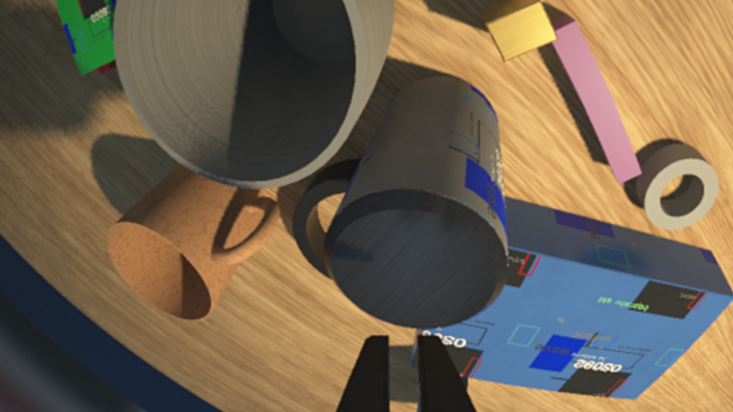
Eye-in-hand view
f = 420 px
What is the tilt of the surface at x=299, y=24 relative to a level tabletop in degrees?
about 0°
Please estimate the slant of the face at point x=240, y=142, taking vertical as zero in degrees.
about 3°
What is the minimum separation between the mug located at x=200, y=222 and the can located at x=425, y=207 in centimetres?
about 7 centimeters
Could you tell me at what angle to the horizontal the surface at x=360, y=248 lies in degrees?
about 0°
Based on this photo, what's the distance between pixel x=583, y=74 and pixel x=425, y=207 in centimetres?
about 12 centimeters
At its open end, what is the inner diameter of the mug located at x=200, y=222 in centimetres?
about 8 centimeters
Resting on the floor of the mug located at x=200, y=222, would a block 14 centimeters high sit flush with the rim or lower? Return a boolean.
false
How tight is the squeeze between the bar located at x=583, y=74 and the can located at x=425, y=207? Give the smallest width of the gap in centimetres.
about 5 centimeters
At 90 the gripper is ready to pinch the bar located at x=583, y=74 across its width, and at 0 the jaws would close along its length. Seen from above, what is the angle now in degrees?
about 55°
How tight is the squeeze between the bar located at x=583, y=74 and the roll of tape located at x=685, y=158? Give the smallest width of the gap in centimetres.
about 1 centimeter
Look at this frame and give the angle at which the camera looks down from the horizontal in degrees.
about 52°
